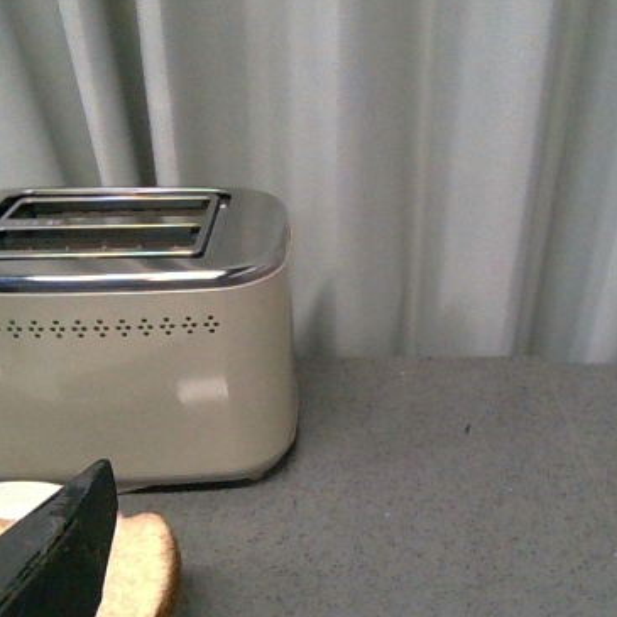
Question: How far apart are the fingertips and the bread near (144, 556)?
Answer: 27.8cm

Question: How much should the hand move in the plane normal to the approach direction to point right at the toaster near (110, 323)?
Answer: 13.8cm to the left / 13.2cm down

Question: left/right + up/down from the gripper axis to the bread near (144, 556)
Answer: 10.0cm to the left / 20.3cm down

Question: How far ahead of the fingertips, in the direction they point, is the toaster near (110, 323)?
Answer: 27.7cm

